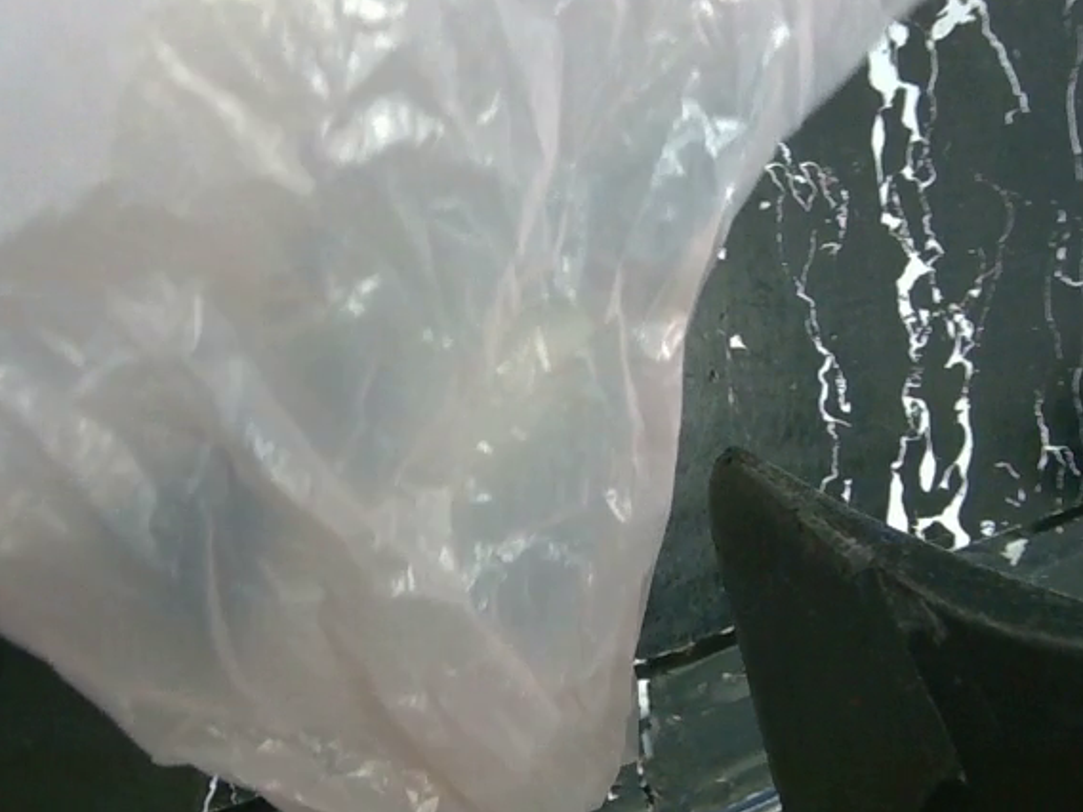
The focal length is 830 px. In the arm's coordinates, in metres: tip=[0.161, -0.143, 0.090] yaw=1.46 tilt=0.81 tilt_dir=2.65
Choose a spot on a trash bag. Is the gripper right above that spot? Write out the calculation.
Trash bag: pixel (225, 195)
Spot straight below the gripper: (387, 394)
Offset right in the picture ≈ -0.039 m
Offset up in the picture ≈ 0.051 m
Picture right, in the arm's axes = (cos(yaw), sin(yaw)) = (cos(1.46), sin(1.46)) = (0.111, 0.994)
Picture up, in the arm's axes = (-sin(yaw), cos(yaw)) = (-0.994, 0.111)
Move = offset right × picture right + offset up × picture up = -0.039 × (0.111, 0.994) + 0.051 × (-0.994, 0.111) = (-0.055, -0.033) m
Goal = tip + move = (0.161, -0.143) + (-0.055, -0.033) = (0.106, -0.176) m
Distance to move = √((-0.055)² + (-0.033)²) = 0.064 m
Lined up (within 0.02 m)? 0.064 ≥ 0.02, so no
